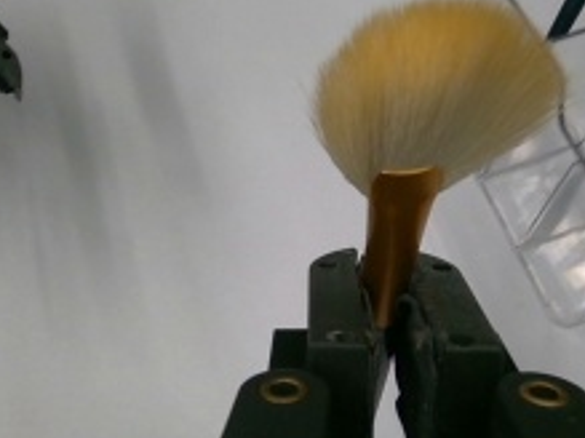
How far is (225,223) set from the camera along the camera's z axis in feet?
0.967

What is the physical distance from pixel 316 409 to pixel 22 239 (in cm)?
27.5

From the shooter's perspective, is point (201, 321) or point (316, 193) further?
point (316, 193)

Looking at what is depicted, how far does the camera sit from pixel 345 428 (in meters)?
0.075

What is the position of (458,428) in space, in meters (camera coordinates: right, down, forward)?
(0.021, 0.027, 0.072)

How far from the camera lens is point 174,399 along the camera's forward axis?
0.258 meters

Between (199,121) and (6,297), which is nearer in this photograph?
(6,297)

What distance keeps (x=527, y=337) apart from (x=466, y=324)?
200 millimetres

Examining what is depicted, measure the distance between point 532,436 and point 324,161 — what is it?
0.829 ft

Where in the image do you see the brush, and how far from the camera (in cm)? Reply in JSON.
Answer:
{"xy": [434, 86], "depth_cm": 7.5}

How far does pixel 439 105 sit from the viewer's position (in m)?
0.075

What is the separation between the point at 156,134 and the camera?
322mm

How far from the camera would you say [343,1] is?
1.154 feet

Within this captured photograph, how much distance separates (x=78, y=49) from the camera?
1.155 feet

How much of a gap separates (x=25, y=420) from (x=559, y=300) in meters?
0.248

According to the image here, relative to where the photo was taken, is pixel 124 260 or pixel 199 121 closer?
pixel 124 260

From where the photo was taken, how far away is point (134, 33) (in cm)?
35.3

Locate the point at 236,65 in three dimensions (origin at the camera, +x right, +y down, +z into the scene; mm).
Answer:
(-31, -87, 338)
